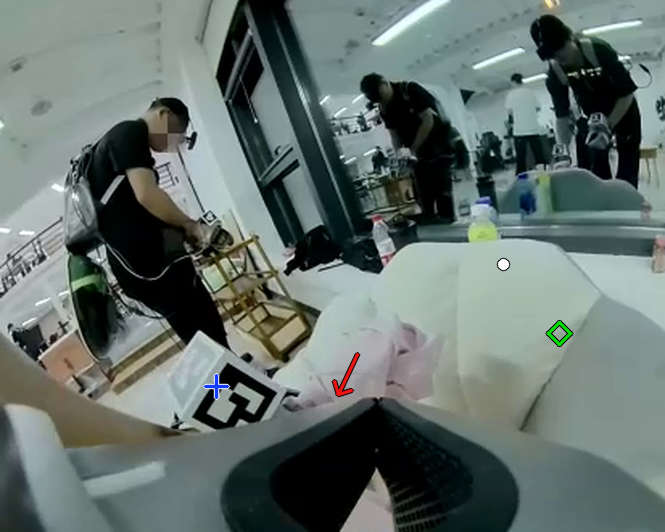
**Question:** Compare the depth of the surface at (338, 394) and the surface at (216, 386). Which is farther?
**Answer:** surface at (338, 394)

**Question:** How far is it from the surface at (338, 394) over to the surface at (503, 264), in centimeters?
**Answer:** 31.9

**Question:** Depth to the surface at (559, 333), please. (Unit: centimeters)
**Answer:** 23.9

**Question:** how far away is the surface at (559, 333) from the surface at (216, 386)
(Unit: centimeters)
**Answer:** 41.7

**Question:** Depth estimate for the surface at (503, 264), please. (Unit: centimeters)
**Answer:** 33.3

